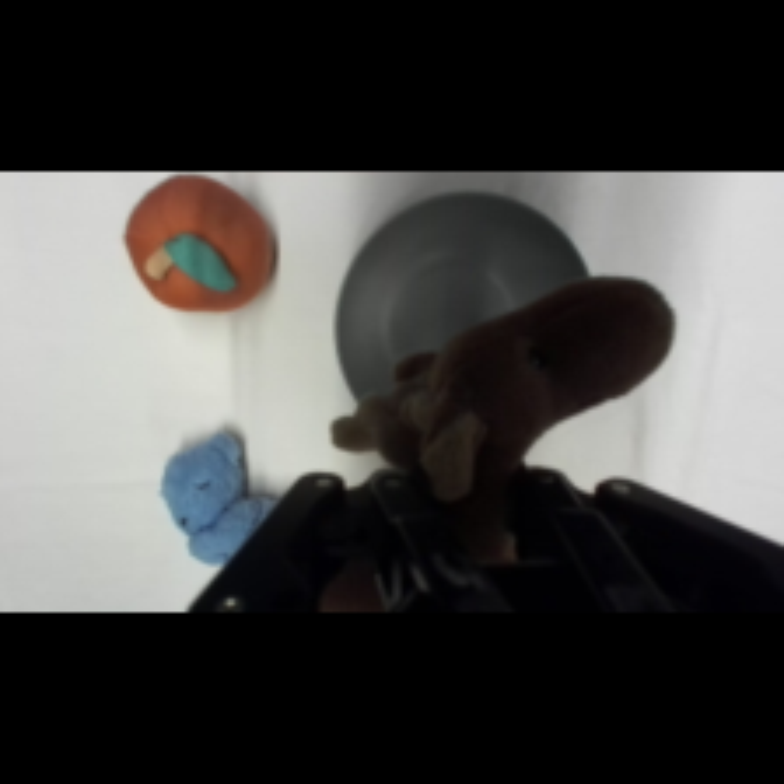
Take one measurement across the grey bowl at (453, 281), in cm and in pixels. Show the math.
Physical span ≈ 17.1 cm
Edges: (338, 334), (541, 216)
Span in pixels = sqrt((541 - 338)^2 + (334 - 216)^2) = 235 px
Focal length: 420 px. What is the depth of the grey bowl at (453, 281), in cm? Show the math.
Distance = focal length * physical span / span in pixels = 420 * 17.1 / 235 = 30.6 cm
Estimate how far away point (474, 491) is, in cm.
12.1
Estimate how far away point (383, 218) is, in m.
0.330
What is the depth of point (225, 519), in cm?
34.8
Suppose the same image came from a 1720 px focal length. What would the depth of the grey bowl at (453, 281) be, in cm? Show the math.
Distance = focal length * physical span / span in pixels = 1720 * 17.1 / 235 = 125.2 cm
